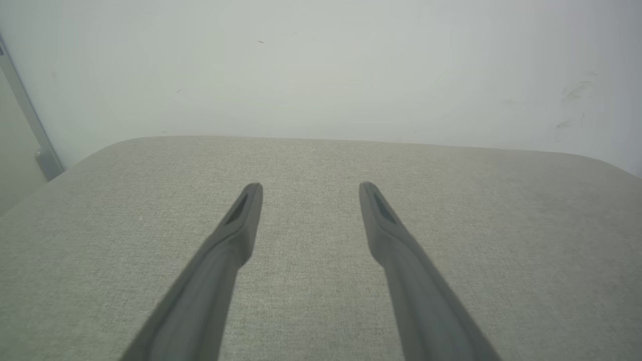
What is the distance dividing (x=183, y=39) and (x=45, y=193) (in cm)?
40.9

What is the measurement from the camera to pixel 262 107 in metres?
0.63

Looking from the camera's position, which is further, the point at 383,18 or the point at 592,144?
the point at 592,144

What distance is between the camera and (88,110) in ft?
2.07

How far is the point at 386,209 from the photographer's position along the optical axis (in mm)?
86

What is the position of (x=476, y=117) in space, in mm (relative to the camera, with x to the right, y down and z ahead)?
(427, -148, 665)

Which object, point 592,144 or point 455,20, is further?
point 592,144

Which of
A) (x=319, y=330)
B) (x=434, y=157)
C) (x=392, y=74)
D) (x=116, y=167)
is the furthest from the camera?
(x=392, y=74)

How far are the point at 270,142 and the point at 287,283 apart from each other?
31.6cm

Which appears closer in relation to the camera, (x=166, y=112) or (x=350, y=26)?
(x=350, y=26)

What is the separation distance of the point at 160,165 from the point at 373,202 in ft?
1.27

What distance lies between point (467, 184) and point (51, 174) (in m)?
1.06

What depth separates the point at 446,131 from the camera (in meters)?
0.68

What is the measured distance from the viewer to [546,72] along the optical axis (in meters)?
0.61

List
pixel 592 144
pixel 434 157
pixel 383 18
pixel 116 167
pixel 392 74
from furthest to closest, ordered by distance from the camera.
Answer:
pixel 592 144 → pixel 392 74 → pixel 383 18 → pixel 434 157 → pixel 116 167

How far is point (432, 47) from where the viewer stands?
57.2 centimetres

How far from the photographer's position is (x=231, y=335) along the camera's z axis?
0.18 metres

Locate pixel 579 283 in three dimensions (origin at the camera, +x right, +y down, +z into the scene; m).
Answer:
(0.256, 0.111, 0.227)

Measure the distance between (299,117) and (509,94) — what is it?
0.56 metres

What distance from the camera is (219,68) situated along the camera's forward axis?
0.58m

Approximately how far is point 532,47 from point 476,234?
0.60m

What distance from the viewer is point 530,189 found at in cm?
36.1

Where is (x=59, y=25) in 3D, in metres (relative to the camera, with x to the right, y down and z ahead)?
(-0.602, -0.338, 0.527)
